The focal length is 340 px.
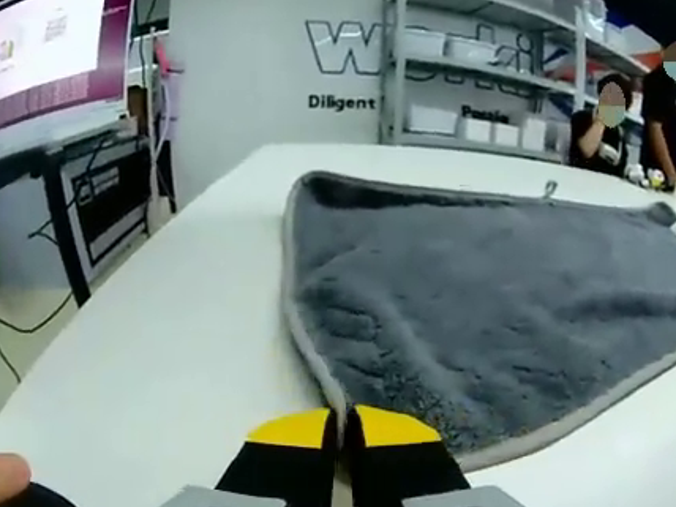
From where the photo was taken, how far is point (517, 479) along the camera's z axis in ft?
0.309

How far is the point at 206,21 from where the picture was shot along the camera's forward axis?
6.539ft

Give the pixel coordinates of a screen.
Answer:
[33, 33]

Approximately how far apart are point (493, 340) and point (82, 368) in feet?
0.751

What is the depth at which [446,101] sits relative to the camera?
8.317 ft

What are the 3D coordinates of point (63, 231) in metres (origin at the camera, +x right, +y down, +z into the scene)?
(-0.455, -0.041, 0.419)

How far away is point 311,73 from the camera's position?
7.796 feet

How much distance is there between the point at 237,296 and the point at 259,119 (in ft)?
8.326

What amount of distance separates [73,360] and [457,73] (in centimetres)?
302.1

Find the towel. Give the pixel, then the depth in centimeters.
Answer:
[525,294], 20.7 centimeters

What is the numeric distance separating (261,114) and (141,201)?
114.6 cm

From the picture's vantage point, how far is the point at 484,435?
4.38 inches

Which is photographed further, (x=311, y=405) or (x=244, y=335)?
(x=244, y=335)

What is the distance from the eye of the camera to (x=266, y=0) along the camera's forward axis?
6.692 feet

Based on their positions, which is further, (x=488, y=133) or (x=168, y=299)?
(x=488, y=133)

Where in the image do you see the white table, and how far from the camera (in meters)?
(176, 341), 0.169 meters

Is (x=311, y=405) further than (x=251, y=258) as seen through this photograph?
No

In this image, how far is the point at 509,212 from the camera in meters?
0.377

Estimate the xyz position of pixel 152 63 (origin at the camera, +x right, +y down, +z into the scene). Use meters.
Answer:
(-1.350, -1.392, 1.886)

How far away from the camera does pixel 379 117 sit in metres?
2.567
